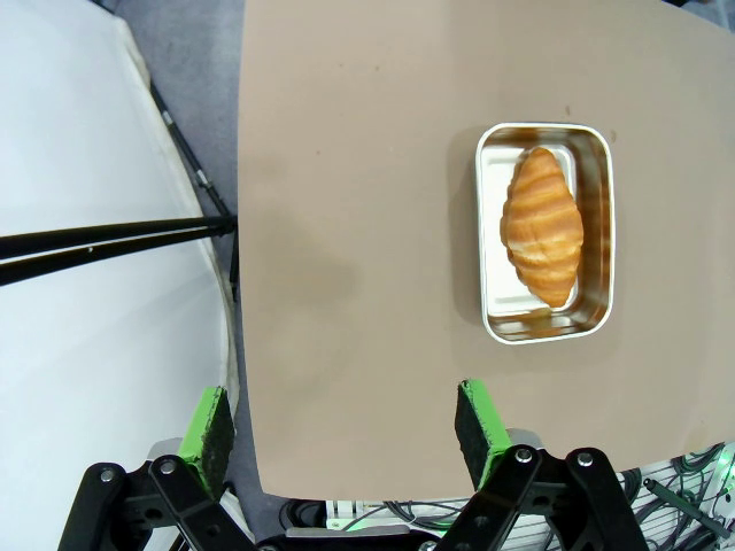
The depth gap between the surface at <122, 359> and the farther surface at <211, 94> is 0.390 meters.
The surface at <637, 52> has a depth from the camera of 0.330 meters.
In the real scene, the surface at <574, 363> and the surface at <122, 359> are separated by 0.787 meters, point to point.
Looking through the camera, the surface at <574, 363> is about 0.396 meters away.
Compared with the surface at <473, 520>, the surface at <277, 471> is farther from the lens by 0.356 meters.
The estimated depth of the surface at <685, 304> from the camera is 0.380 meters.
